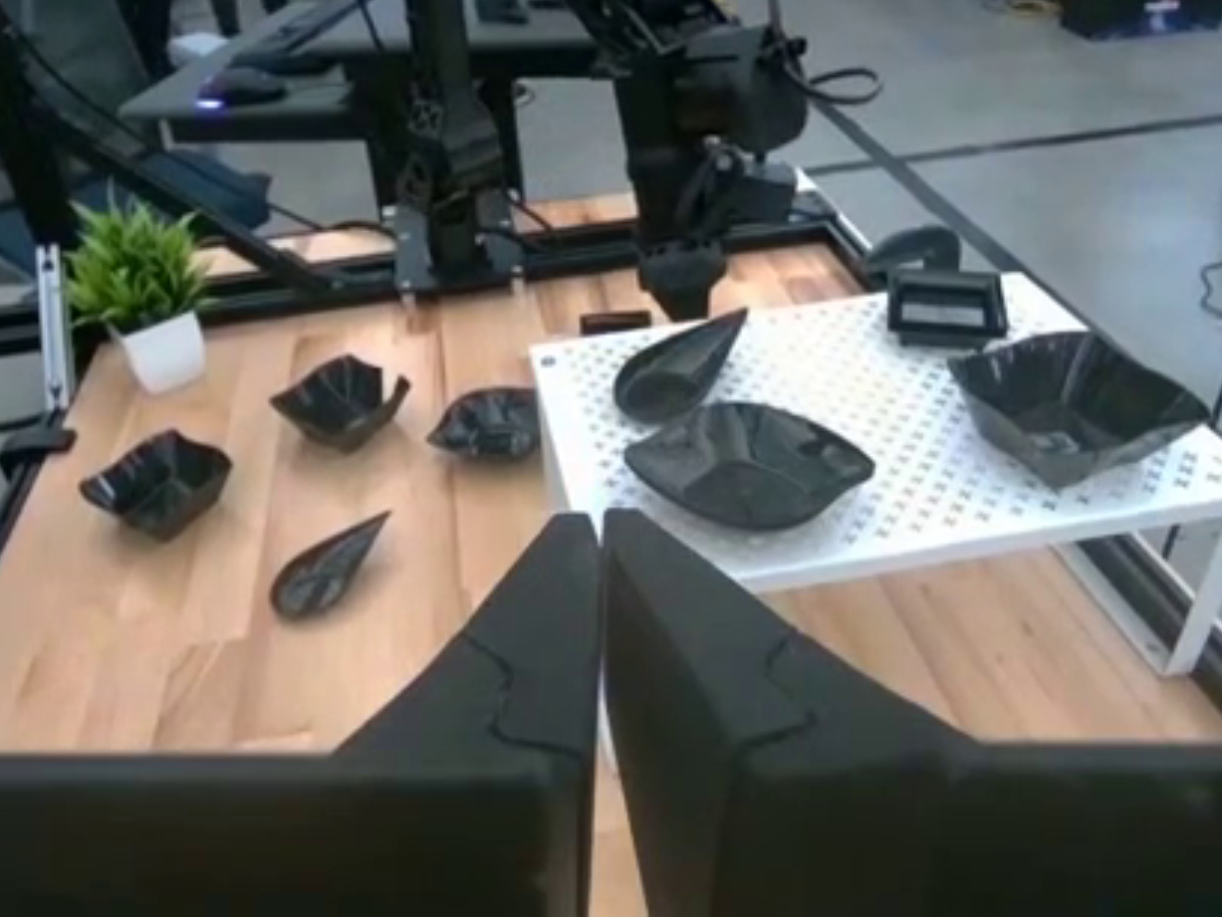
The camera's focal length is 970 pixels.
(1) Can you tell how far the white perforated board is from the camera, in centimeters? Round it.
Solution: 45
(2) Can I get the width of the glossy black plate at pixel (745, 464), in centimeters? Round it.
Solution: 9
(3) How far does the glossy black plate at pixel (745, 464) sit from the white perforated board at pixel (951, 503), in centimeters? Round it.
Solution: 10
